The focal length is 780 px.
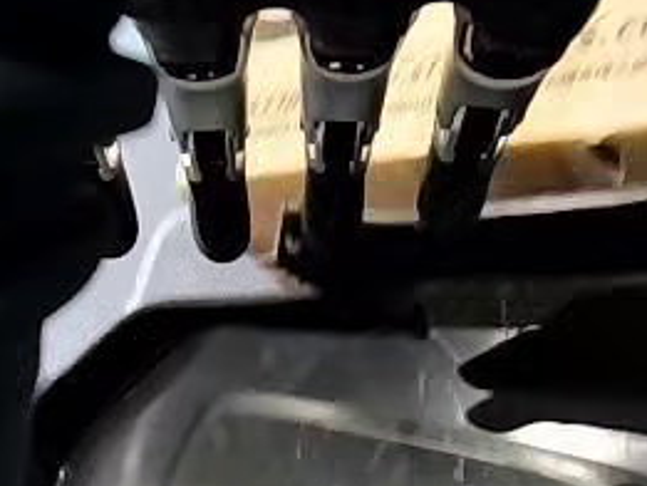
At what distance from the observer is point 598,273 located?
153mm

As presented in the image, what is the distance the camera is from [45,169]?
58 millimetres

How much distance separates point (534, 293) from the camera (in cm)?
16.0

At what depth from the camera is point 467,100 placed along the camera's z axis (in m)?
0.122

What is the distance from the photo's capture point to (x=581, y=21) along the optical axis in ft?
0.306

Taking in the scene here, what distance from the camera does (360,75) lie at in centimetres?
12.1

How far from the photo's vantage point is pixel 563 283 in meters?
0.158

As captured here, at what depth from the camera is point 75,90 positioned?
5.8 centimetres

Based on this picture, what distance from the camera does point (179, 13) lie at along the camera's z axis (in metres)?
0.079
